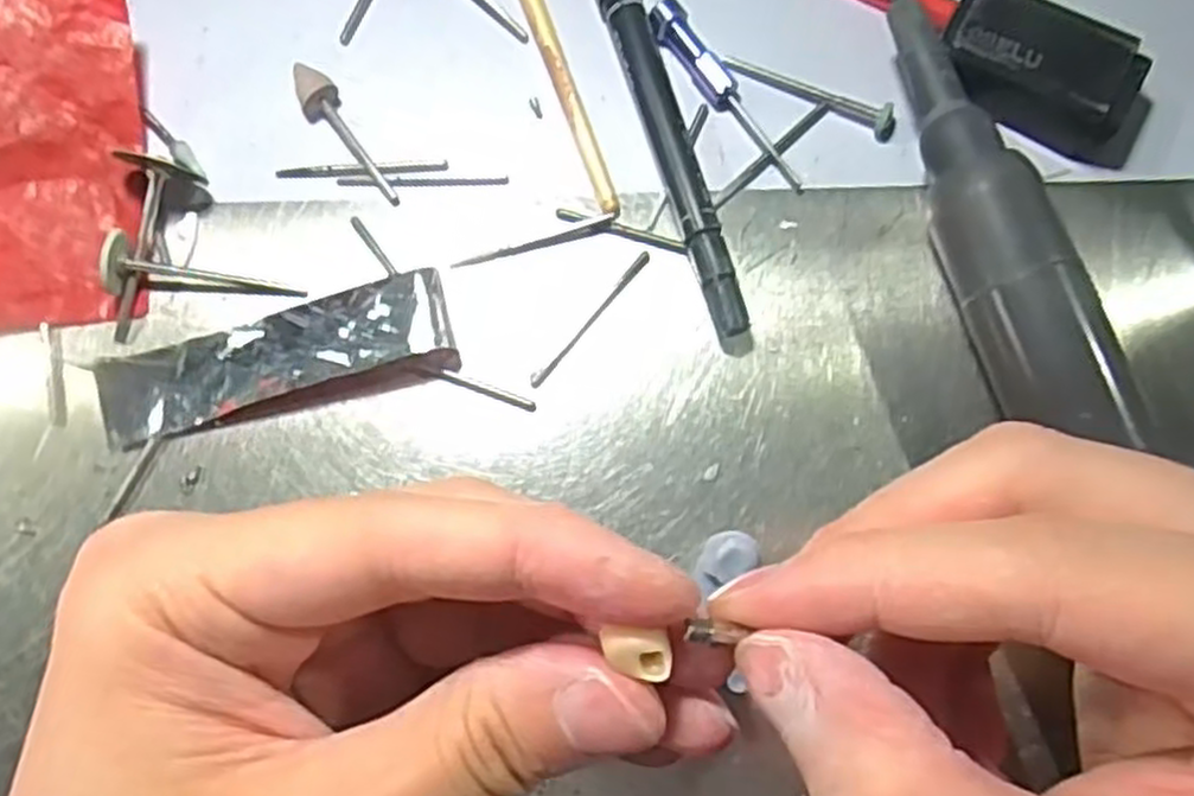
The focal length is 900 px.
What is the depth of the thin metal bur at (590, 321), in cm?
22.4
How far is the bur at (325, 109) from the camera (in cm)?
23.2
